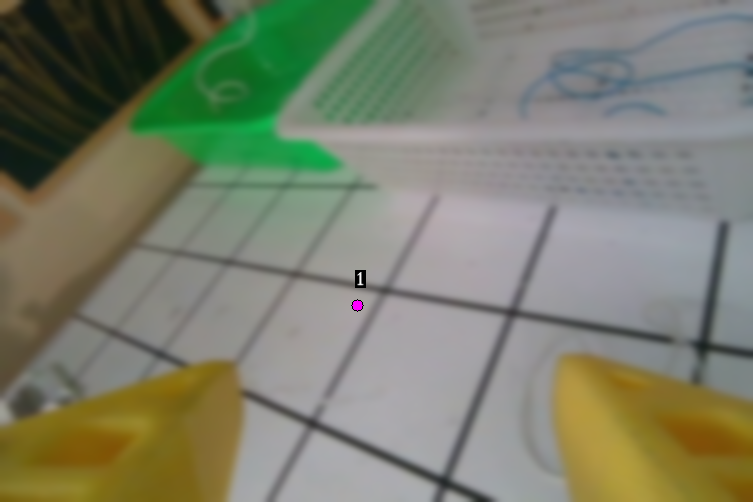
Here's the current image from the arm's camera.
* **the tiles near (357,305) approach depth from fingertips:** 241 millimeters
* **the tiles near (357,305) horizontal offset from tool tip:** 21 millimeters left
